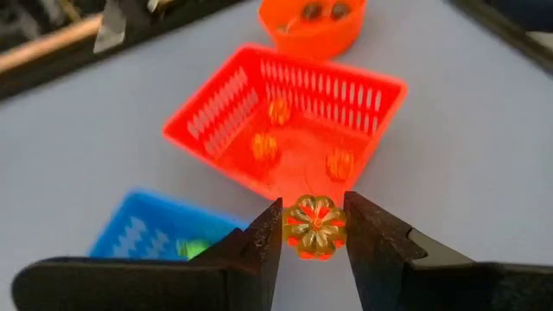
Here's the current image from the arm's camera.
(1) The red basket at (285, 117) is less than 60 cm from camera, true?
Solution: yep
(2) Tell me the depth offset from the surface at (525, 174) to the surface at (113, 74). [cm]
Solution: 20.4 cm
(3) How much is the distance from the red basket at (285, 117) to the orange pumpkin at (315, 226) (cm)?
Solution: 18.0 cm
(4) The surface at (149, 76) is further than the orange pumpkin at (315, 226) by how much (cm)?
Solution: 27.3 cm
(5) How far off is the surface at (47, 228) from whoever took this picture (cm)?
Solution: 27.1 cm
